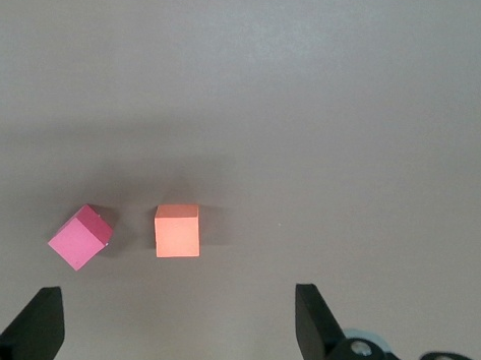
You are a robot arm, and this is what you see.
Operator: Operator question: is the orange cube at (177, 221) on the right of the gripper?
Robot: No.
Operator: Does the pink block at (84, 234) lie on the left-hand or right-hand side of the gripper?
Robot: Left.
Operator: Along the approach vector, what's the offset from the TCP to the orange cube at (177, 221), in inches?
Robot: 15.1 in.
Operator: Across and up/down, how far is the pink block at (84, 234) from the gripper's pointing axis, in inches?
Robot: 6.2 in to the left; 4.2 in down.
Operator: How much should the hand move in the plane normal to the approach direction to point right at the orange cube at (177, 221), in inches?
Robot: 1.0 in to the left; 3.4 in down.
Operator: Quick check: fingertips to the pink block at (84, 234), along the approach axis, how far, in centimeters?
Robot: 38.3 cm.
